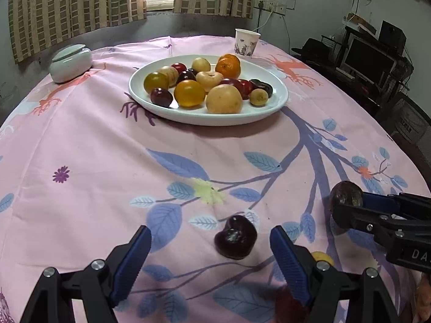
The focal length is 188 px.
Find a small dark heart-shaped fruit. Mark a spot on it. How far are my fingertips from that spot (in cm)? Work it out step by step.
Where the fingertips would meet: at (209, 226), depth ≈ 13.1 cm
Small dark heart-shaped fruit: at (235, 242), depth ≈ 12.6 cm
Ahead = object depth − fingertip depth = 12.6 − 13.1 = -0.5 cm
Right of the fingertips ≈ 1.8 cm
Down from the fingertips ≈ 1.1 cm
Straight-line distance = √(ahead² + right² + down²) = √((-0.5)² + 1.8² + 1.1²) = 2.2 cm
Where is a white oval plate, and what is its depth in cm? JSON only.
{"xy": [210, 118], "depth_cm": 19.5}
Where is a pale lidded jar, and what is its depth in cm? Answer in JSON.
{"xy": [71, 62], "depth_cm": 32.3}
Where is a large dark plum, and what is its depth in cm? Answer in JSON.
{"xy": [345, 196], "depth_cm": 13.7}
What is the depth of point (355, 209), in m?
0.12
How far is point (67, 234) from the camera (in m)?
0.13
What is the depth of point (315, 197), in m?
0.18
